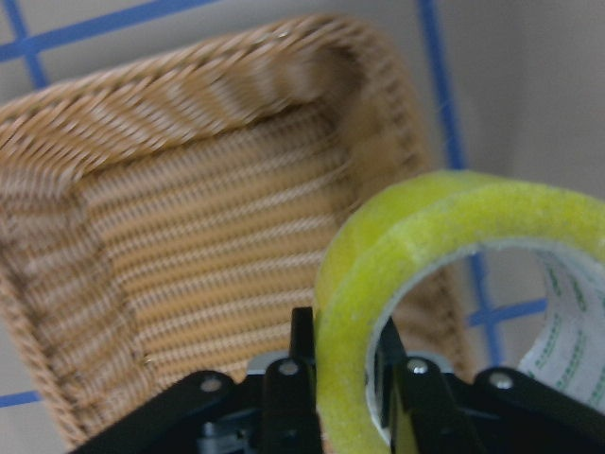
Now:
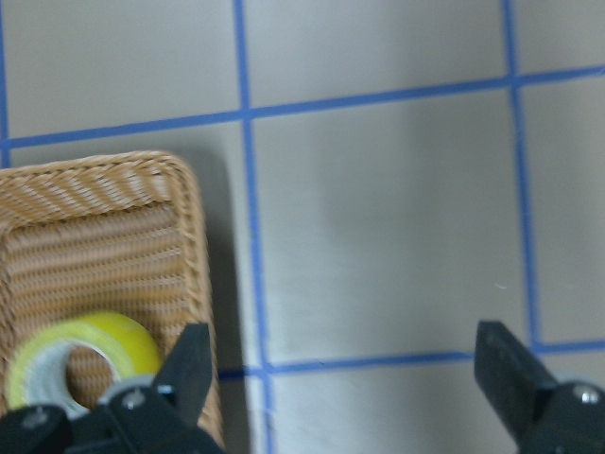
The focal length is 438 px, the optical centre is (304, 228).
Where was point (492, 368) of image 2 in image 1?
on the gripper
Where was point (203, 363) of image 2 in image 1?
on the gripper
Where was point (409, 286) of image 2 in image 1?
out of view
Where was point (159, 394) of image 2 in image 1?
on the gripper
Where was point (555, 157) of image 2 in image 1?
out of view
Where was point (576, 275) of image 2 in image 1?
out of view
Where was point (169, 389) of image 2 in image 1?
on the gripper
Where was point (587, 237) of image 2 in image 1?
out of view
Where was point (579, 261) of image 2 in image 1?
out of view
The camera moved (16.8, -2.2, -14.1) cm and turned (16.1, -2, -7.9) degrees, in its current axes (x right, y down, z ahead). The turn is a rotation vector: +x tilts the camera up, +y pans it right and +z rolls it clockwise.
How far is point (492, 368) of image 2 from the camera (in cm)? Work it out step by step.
Match in image 1: it moves with the camera, so can't triangulate
Depth by eye ≈ 12.5 cm
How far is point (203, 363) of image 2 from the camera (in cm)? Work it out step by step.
Match in image 1: it moves with the camera, so can't triangulate
Depth by eye ≈ 12.9 cm
